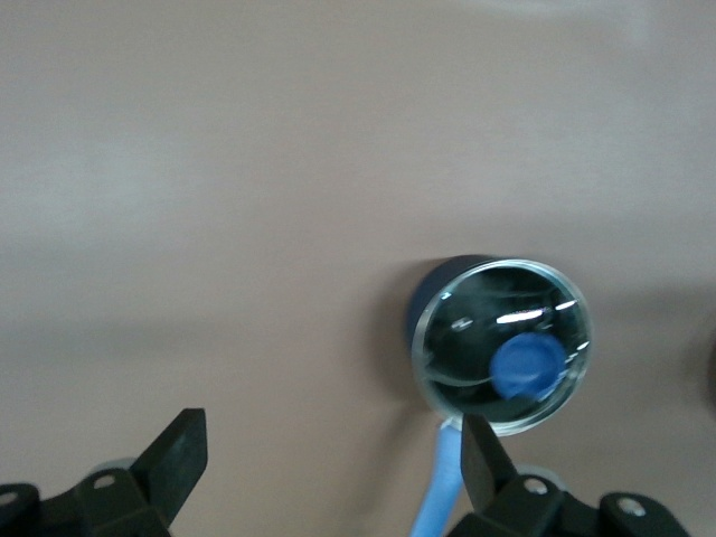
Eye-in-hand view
What is the true 3D distance from the knob at (529, 367) to pixel (670, 376)?
~291 millimeters
How far off is the pot at (470, 324) from whoever took this picture?
~439 millimeters
Checking: how far is the pot at (470, 324) from pixel (228, 455)?
~307 millimeters
Please tell me the depth of pixel (157, 476) as seen from the camera.
~116 millimeters
